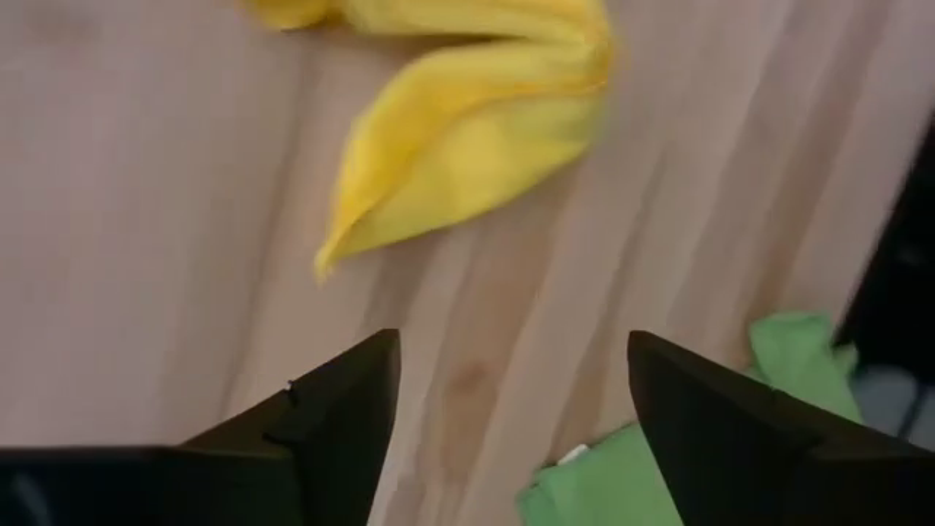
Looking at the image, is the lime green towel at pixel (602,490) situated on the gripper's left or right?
Right

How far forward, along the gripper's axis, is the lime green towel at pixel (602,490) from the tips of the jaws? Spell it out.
Thirteen centimetres

